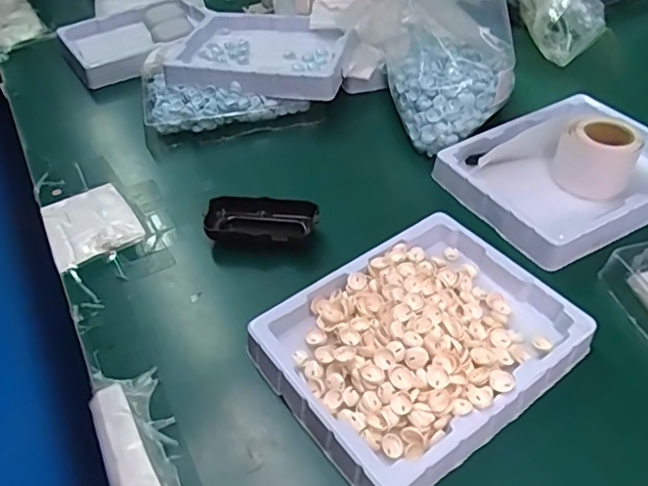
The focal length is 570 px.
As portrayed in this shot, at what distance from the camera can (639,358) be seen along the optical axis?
1.595 feet

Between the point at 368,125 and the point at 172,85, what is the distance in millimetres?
252

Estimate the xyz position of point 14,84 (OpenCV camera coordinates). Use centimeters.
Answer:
(-46.4, -23.7, 82.8)

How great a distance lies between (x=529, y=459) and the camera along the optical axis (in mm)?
502

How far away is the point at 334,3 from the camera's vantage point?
0.78 m

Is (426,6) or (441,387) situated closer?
(441,387)

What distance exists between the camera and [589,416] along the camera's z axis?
1.623 ft

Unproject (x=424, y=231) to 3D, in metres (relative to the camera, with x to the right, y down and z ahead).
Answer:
(0.091, -0.011, 0.523)

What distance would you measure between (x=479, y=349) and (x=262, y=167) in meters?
0.35

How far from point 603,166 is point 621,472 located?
0.921 ft

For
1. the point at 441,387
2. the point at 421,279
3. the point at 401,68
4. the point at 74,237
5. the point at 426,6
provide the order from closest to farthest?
1. the point at 441,387
2. the point at 421,279
3. the point at 74,237
4. the point at 401,68
5. the point at 426,6

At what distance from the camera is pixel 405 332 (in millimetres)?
427

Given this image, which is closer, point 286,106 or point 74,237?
point 74,237

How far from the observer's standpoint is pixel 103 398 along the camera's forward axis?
1.422 feet

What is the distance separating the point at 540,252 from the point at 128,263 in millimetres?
383

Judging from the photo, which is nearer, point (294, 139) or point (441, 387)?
point (441, 387)

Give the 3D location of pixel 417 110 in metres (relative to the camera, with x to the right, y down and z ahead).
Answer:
(0.104, -0.147, 0.639)

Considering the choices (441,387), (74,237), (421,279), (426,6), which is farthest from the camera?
(426,6)

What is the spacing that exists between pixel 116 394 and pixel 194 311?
0.10 m

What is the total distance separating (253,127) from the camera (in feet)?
2.27

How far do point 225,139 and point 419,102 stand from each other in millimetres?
234

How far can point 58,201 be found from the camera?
0.61 m

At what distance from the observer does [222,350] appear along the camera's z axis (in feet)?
1.54
